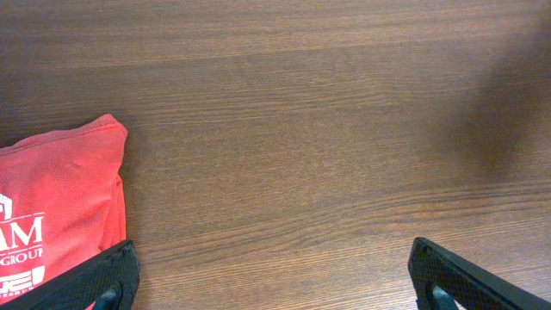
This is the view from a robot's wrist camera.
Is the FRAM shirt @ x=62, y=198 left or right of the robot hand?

Left.

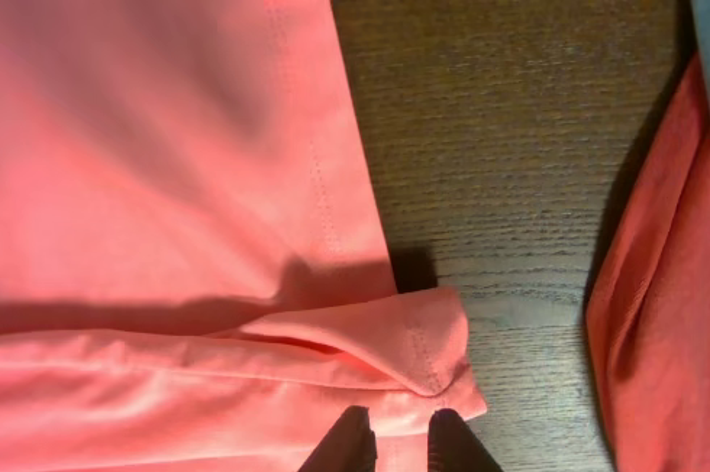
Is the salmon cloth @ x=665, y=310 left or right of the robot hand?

Right.

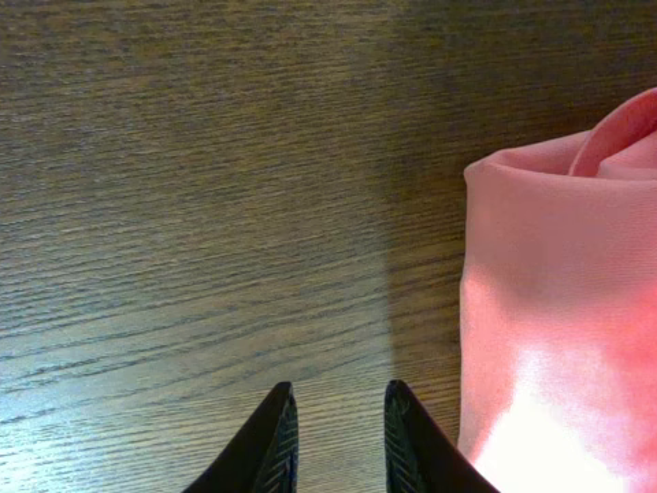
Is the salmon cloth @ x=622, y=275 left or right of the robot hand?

Right.

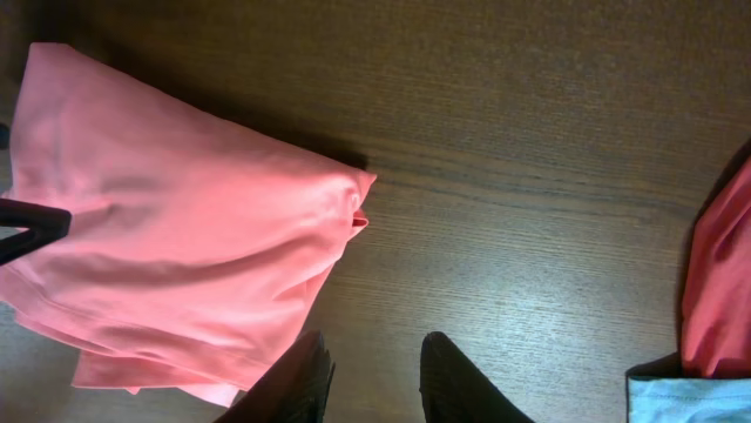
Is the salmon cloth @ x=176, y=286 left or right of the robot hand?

Left.

